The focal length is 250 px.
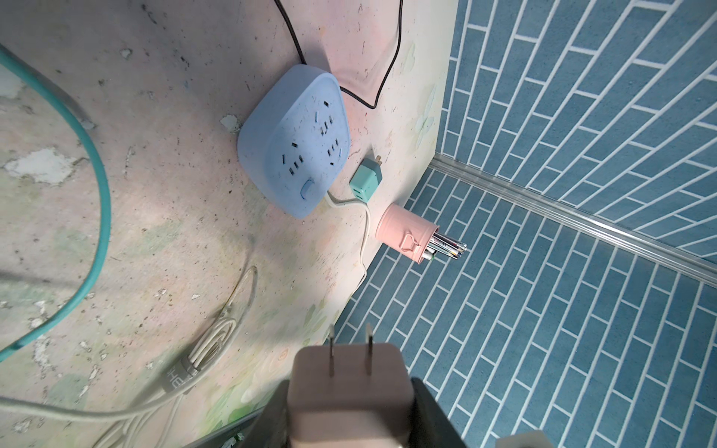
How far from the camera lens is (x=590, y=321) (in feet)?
1.90

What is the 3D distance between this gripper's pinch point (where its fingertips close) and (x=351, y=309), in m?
0.64

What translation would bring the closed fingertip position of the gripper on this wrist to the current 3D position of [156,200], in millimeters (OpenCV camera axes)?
(-120, -73, 60)

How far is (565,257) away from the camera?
0.63 meters

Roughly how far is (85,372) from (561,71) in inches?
26.10

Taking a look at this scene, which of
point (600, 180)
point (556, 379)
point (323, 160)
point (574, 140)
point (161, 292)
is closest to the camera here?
point (161, 292)

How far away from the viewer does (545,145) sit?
53.0cm

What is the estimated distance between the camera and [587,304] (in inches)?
23.26

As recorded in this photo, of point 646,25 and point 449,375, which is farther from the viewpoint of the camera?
point 449,375

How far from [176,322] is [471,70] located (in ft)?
1.97

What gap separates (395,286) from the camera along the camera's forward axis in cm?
71.4

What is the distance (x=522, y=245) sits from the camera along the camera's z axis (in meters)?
0.66

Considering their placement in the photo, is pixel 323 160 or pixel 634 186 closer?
pixel 323 160

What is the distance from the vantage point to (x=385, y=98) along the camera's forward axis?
0.34 m

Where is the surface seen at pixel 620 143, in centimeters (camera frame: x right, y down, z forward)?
(47.5, -16.1, 44.2)

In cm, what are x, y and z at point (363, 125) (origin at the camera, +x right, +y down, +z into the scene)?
(1.7, -13.7, 32.0)

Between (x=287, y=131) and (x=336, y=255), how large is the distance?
0.28 meters

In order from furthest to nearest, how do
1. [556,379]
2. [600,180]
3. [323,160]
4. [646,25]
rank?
[556,379] > [600,180] > [646,25] > [323,160]

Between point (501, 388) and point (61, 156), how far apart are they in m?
0.76

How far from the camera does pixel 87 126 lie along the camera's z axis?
0.12 metres

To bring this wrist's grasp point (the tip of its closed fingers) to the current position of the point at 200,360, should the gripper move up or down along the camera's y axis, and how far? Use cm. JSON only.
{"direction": "down", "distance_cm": 6.1}

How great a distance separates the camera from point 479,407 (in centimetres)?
58.3

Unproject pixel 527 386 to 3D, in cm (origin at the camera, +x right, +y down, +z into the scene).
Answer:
(40.5, 31.2, 57.3)

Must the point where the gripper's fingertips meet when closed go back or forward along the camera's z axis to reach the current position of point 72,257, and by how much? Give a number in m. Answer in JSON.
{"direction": "forward", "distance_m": 0.037}

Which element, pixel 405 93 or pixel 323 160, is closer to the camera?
pixel 323 160

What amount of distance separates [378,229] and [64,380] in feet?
1.61
